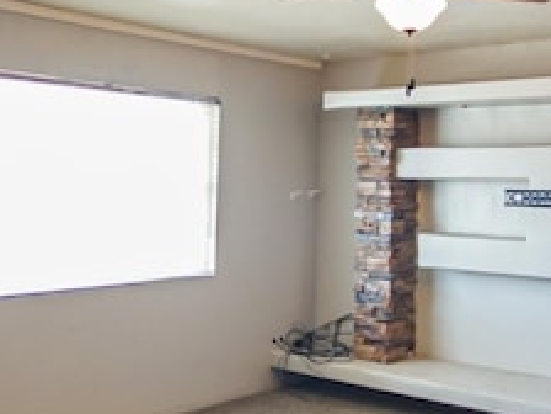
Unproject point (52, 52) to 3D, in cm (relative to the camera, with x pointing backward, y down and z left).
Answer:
(-494, -85, 123)

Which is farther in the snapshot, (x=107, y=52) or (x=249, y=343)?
(x=249, y=343)

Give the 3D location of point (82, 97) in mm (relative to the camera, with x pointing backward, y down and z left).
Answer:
(-5212, -636, 1127)

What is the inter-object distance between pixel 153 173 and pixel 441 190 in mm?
1993

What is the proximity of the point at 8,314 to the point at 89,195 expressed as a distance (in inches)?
34.6

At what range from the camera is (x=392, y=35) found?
558 cm

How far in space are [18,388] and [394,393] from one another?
2.43 metres

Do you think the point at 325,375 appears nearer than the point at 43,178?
No

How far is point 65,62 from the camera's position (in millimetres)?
5006

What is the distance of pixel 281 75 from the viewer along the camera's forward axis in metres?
6.47

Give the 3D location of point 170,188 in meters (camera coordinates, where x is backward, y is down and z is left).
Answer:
(-5.82, -0.12, 0.68)

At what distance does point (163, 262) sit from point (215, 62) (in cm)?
135

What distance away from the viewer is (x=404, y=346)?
626 centimetres

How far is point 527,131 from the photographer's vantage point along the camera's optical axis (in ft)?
19.3

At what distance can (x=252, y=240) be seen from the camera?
249 inches

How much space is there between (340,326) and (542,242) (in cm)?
175

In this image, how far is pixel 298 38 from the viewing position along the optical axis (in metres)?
5.74

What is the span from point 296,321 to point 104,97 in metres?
2.36

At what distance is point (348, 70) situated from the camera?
6.69 m

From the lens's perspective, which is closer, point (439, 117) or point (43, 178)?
point (43, 178)

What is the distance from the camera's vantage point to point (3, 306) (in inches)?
187
